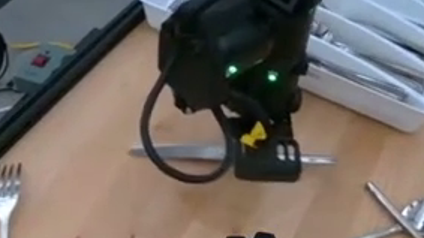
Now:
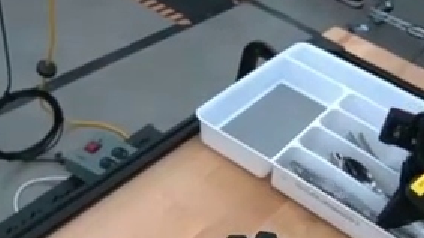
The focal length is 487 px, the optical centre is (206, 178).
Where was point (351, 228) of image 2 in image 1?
[312, 83]
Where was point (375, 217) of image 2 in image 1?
[335, 68]
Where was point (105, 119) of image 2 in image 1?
[49, 37]
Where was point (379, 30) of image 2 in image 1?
out of view
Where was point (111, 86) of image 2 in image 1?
[48, 0]
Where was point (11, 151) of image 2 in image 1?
out of view
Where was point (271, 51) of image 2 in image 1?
out of view
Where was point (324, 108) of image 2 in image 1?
out of view
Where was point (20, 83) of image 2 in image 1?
out of view
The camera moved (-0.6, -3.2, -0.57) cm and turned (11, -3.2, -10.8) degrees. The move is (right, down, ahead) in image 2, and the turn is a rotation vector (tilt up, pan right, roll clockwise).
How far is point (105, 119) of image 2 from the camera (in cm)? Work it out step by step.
Match in image 1: (49, 37)
Lens distortion: small
Corrected for the turn = (49, 37) rotated by (-11, 3.2, 10.8) degrees = (103, 112)
Shift in y = 112 - 119 = -7 px, too small to triangulate
Depth by eye ≈ 200.2 cm
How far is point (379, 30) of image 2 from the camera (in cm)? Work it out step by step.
Match in image 1: out of view, so can't triangulate
Depth by eye ≈ 278.2 cm
